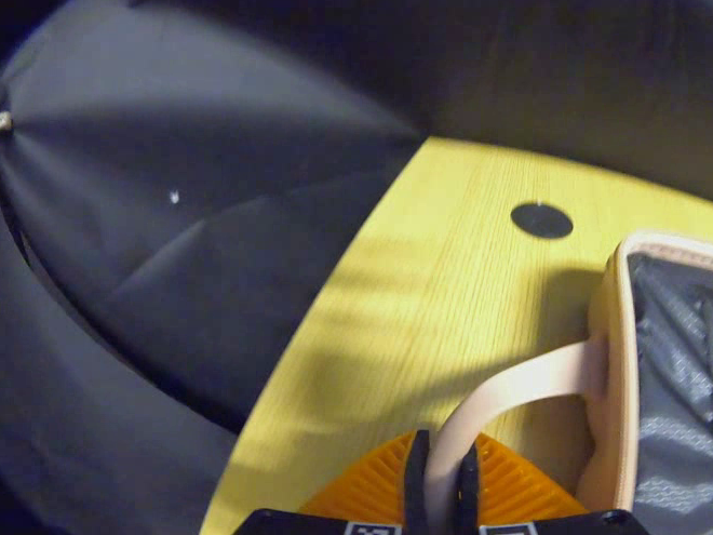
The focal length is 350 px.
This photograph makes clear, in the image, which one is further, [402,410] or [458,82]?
[458,82]

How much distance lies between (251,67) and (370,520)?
37.5 cm

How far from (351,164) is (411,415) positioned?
313 mm

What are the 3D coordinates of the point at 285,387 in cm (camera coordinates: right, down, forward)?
(-4.3, 7.4, 18.5)

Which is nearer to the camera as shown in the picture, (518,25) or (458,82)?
(518,25)

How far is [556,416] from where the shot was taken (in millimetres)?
143

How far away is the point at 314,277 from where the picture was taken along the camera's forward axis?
0.368 m

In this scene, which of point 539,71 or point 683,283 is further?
point 539,71

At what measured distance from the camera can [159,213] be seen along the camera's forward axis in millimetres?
357

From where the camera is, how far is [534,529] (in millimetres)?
51

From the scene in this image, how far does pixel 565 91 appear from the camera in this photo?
8.92 inches

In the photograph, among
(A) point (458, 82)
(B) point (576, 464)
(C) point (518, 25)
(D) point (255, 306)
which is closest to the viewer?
(B) point (576, 464)

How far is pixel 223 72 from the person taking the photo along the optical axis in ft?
0.898

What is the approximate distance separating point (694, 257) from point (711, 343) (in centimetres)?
6.5

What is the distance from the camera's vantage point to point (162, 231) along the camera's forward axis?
0.373 m

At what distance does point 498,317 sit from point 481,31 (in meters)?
0.252

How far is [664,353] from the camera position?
0.367 feet

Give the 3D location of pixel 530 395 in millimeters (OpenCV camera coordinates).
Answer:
(67, 58, 118)

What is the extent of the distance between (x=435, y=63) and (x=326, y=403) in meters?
0.308

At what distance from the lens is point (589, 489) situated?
0.312 feet

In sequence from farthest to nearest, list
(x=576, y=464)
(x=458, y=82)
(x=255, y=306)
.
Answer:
(x=255, y=306), (x=458, y=82), (x=576, y=464)

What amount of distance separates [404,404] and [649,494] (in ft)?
0.431

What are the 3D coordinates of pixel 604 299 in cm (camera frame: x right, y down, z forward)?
(12.6, 1.8, 14.6)
